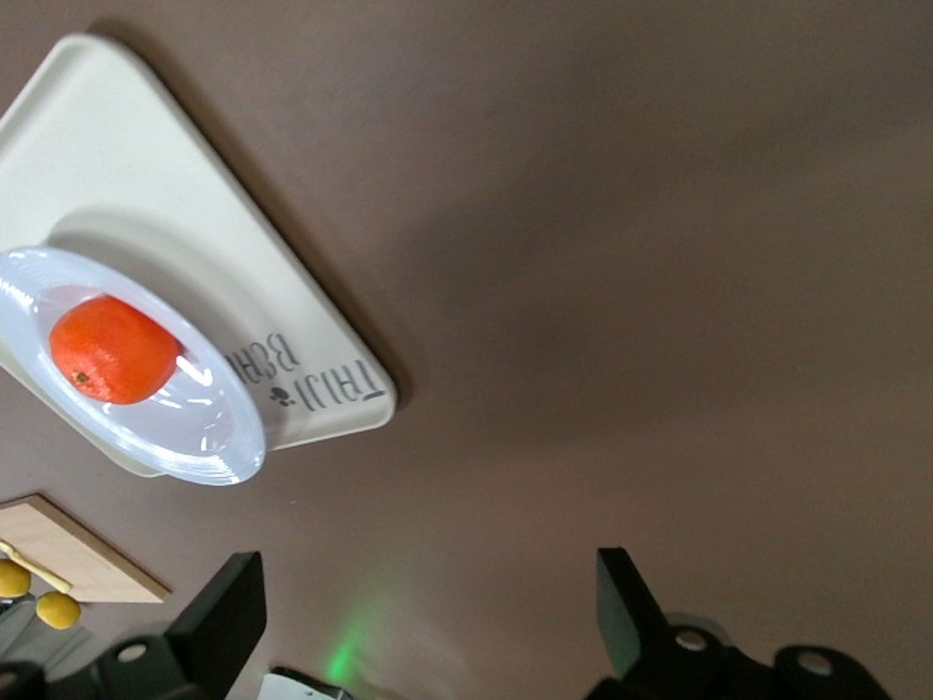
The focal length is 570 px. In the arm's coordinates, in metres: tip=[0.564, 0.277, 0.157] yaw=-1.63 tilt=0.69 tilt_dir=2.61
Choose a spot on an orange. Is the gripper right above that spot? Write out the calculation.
Orange: pixel (114, 350)
Where the gripper would land: (557, 274)
Offset right in the picture ~ -0.267 m
Offset up in the picture ~ -0.082 m
Picture right, in the arm's axes = (cos(yaw), sin(yaw)) = (cos(-1.63), sin(-1.63)) = (-0.059, -0.998)
Picture up, in the arm's axes = (-sin(yaw), cos(yaw)) = (0.998, -0.059)
Move = offset right * picture right + offset up * picture up = -0.267 * (-0.059, -0.998) + (-0.082) * (0.998, -0.059) = (-0.066, 0.271) m
New position = tip + move = (0.564, 0.277) + (-0.066, 0.271) = (0.498, 0.548) m
Distance to move = sqrt((-0.066)**2 + 0.271**2) = 0.279 m
Lined up (within 0.02 m)? 0.279 >= 0.02, so no
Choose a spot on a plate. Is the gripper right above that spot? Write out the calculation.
Plate: pixel (219, 438)
Where the gripper would land: (557, 274)
Offset right in the picture ~ -0.246 m
Offset up in the picture ~ -0.191 m
Picture right, in the arm's axes = (cos(yaw), sin(yaw)) = (cos(-1.63), sin(-1.63)) = (-0.059, -0.998)
Picture up, in the arm's axes = (-sin(yaw), cos(yaw)) = (0.998, -0.059)
Move = offset right * picture right + offset up * picture up = -0.246 * (-0.059, -0.998) + (-0.191) * (0.998, -0.059) = (-0.176, 0.257) m
New position = tip + move = (0.564, 0.277) + (-0.176, 0.257) = (0.388, 0.534) m
Distance to move = sqrt((-0.176)**2 + 0.257**2) = 0.311 m
Lined up (within 0.02 m)? 0.311 >= 0.02, so no
